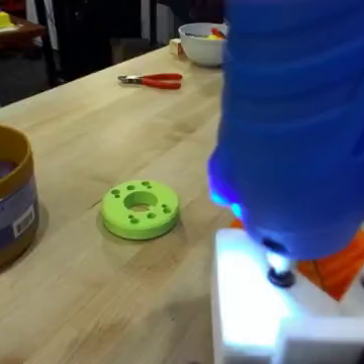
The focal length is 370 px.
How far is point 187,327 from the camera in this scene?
316 mm

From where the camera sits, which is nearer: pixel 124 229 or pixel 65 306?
pixel 65 306

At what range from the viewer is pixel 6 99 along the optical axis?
2.809 meters

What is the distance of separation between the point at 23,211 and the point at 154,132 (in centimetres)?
28.9

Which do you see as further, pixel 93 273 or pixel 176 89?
pixel 176 89

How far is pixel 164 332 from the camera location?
31.2cm

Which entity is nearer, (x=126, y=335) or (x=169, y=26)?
(x=126, y=335)

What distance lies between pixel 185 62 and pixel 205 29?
0.305ft

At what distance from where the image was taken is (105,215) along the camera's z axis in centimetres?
40.3

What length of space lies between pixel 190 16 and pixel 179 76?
107.5 cm

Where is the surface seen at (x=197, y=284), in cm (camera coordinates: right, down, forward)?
(1.5, 9.9, 35.3)

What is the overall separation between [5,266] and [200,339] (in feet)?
0.665

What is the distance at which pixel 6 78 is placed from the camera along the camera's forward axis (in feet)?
10.417

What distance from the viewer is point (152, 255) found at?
1.254ft

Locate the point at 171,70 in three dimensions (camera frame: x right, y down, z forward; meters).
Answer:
(-0.024, -0.256, 0.850)

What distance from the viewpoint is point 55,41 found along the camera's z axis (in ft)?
9.223

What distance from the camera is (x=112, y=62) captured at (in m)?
2.516
